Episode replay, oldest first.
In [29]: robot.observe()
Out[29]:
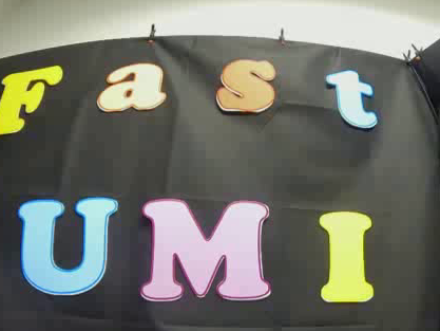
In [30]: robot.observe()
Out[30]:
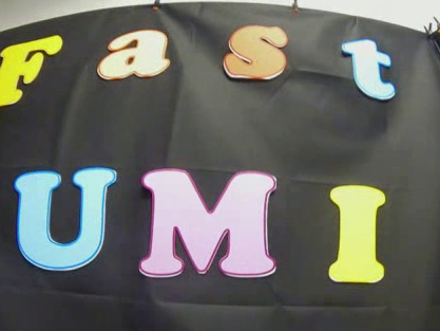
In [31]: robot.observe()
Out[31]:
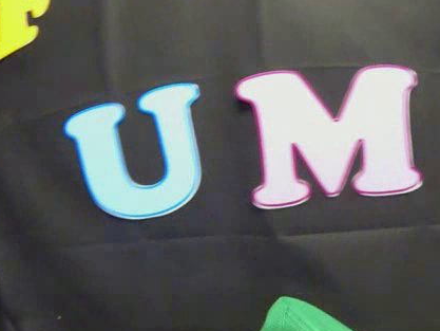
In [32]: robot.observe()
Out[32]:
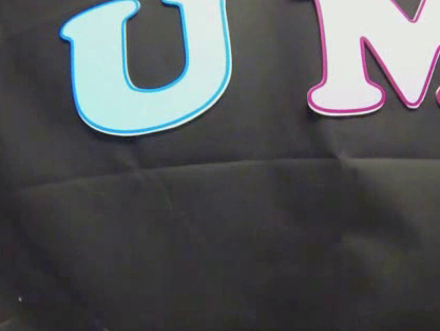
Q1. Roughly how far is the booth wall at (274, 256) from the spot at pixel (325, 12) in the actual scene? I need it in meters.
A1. Approximately 0.480 m.

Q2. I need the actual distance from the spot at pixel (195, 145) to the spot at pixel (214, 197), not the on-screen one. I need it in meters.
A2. Approximately 0.103 m.

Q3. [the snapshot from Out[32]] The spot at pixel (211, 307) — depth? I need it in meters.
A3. Approximately 0.584 m.

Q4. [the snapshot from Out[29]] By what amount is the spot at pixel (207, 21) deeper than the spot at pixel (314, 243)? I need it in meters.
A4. Approximately 0.381 m.

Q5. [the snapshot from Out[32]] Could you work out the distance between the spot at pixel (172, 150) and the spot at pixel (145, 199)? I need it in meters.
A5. Approximately 0.107 m.

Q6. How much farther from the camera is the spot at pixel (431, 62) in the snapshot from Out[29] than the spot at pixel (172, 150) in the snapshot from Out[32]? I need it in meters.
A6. 0.486 m.

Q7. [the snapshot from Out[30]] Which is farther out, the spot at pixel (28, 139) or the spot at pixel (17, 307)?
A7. The spot at pixel (28, 139).

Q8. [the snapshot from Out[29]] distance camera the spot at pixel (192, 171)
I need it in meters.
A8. Approximately 1.035 m.

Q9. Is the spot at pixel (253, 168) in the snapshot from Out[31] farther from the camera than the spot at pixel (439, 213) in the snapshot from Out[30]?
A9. No.

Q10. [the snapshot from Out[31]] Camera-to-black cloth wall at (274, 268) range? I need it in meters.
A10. Approximately 0.756 m.

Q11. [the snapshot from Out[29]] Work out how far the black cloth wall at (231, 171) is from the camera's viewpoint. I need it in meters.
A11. Approximately 1.038 m.

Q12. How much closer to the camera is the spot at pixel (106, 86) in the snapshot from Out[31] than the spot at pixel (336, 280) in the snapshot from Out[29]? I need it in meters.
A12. 0.128 m.

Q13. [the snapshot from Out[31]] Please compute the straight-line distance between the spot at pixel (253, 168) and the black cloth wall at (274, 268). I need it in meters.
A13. Approximately 0.269 m.

